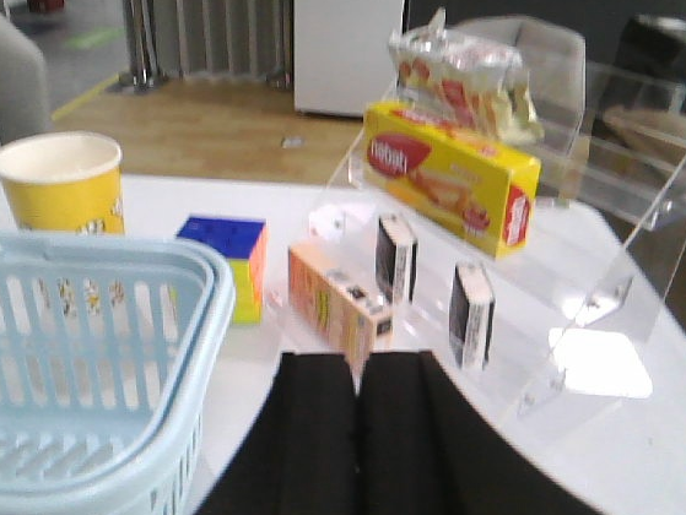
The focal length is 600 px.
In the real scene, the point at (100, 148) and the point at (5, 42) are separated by one hundred twenty-one centimetres, point to point.
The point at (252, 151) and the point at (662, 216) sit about two hundred seventy-six centimetres from each other.
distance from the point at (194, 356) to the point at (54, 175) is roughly thirty-five centimetres
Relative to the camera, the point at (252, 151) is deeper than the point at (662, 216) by two hundred sixty-two centimetres.
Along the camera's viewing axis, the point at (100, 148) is sixty-three centimetres out.
